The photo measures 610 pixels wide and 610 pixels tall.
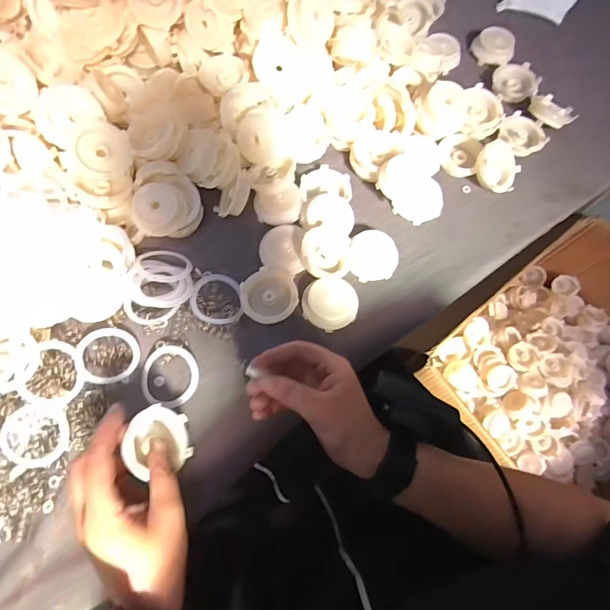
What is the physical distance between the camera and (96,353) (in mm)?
362

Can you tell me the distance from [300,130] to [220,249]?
0.529ft

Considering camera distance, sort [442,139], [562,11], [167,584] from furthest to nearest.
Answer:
1. [562,11]
2. [442,139]
3. [167,584]

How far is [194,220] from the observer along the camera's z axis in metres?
0.404

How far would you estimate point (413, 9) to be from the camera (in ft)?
1.645

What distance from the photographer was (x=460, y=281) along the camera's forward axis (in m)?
0.406

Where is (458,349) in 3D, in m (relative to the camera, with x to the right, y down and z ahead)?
(0.317, 0.092, 0.816)

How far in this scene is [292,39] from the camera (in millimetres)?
395

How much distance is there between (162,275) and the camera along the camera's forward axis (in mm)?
388

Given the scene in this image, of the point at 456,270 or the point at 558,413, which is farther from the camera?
the point at 558,413

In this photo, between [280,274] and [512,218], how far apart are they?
0.252 meters

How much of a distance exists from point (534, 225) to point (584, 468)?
0.636 meters

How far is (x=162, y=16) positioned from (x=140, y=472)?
0.445 meters

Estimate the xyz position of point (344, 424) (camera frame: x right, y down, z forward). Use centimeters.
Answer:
(2.9, 8.8, 29.0)

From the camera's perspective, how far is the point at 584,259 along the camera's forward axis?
0.881m

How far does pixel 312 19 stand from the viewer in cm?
39.3

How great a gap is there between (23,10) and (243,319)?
0.401 metres

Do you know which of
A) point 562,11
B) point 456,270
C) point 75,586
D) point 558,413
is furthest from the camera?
point 558,413

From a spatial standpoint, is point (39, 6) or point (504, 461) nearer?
point (39, 6)

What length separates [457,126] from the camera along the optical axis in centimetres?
44.4

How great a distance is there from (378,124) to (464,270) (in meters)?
0.190

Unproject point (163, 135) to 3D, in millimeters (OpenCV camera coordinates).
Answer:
(-138, -166, 386)

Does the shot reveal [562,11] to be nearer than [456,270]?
No
